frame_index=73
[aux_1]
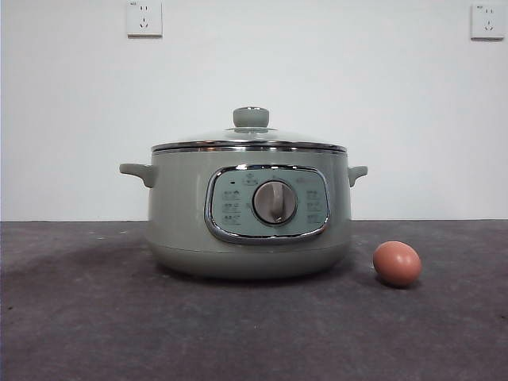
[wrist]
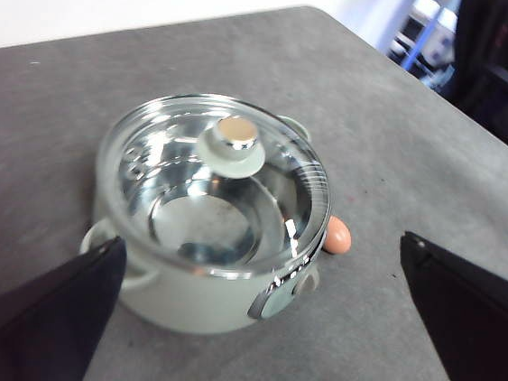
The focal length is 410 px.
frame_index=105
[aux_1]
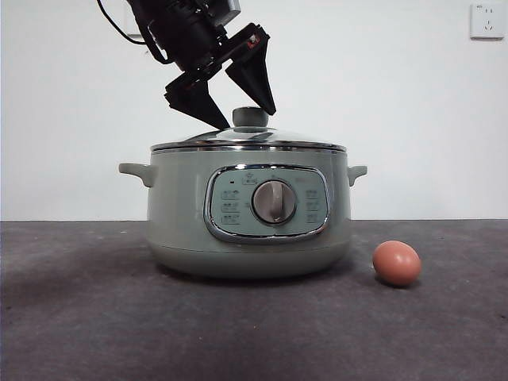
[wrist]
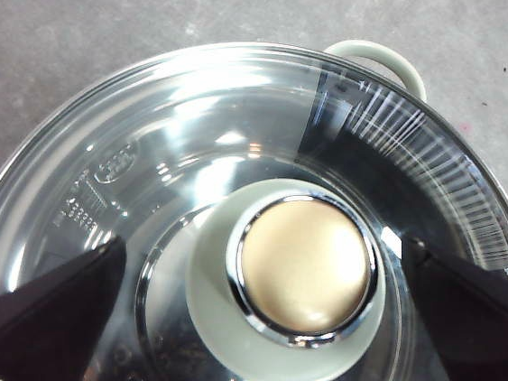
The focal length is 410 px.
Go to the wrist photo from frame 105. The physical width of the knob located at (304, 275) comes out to 1.6 inches.
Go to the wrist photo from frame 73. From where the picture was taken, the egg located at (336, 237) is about 21.6 inches away.
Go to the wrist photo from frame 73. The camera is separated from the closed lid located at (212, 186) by 20.9 inches.
